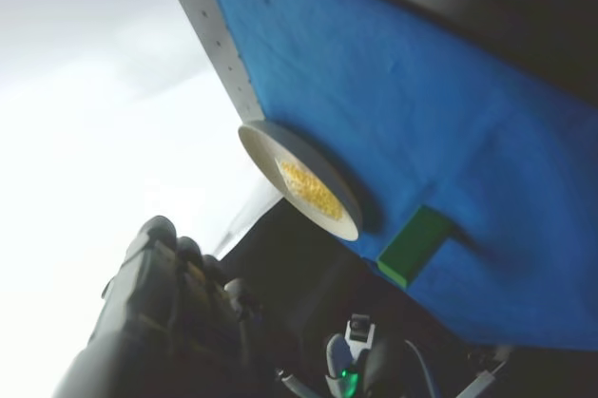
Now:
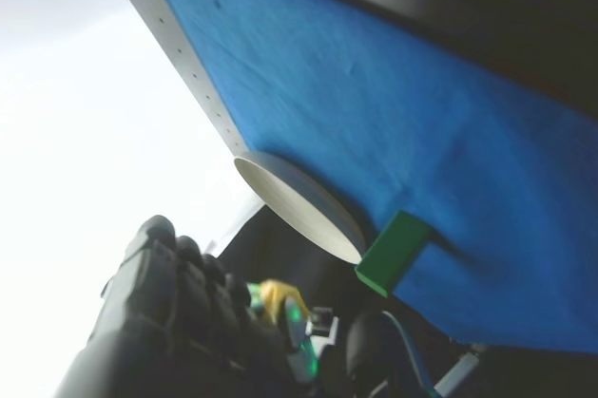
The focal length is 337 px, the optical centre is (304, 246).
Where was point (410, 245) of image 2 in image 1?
[430, 238]
